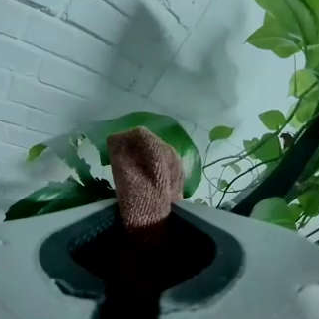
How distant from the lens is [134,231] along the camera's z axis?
0.083m

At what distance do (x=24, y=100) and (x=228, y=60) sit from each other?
54.2 cm

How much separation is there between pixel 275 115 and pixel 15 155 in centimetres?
77.4

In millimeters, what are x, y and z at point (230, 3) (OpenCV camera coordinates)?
(194, -372, 228)

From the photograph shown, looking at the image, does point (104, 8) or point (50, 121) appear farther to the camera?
point (50, 121)

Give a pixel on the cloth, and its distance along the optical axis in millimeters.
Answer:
(144, 172), 94 millimeters

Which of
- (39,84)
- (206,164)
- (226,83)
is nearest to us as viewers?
(39,84)

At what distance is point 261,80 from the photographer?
49.6 centimetres

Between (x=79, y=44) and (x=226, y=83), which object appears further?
(x=226, y=83)

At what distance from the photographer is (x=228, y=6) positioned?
23.3cm

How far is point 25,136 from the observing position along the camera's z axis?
0.925 feet

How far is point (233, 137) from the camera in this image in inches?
28.59

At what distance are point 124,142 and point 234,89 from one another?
1.705ft

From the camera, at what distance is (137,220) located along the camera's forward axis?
0.082m

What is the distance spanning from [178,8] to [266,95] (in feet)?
1.995

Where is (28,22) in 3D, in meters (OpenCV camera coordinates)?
(-0.217, -0.214, 0.123)

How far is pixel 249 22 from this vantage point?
28.4 centimetres

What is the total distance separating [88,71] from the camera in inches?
9.51
